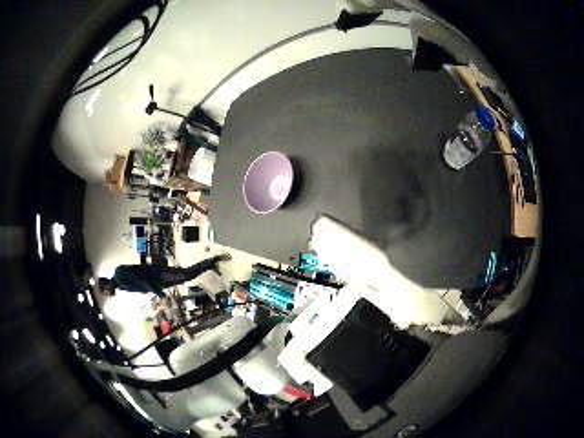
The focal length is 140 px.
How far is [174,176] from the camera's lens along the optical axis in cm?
101.9

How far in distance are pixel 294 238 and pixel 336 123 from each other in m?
0.369

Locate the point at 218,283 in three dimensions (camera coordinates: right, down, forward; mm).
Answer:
(-1265, 1160, 2072)

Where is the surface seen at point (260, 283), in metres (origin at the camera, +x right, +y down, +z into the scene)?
(-0.142, 0.297, 0.568)

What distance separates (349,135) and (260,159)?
270 millimetres

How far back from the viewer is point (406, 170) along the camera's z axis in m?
0.270

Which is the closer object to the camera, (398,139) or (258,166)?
(398,139)

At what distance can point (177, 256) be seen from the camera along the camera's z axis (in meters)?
3.246

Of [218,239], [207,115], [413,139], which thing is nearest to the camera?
[413,139]

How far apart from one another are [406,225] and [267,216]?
399 mm

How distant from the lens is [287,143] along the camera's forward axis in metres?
0.450

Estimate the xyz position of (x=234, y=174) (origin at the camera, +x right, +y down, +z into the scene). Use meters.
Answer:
(-0.260, -0.184, 0.589)

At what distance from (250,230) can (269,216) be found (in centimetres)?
10.2

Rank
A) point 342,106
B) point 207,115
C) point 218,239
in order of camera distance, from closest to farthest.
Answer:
point 342,106
point 218,239
point 207,115

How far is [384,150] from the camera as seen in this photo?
29.8 centimetres

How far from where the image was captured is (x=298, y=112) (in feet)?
1.442

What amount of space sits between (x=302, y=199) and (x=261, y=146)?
286 millimetres

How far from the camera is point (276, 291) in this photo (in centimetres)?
52.3

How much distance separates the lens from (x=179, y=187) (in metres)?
1.381

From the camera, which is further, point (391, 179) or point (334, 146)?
point (334, 146)

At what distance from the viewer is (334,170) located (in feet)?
1.189

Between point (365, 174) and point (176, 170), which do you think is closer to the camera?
point (365, 174)

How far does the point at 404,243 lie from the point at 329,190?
8.93 inches
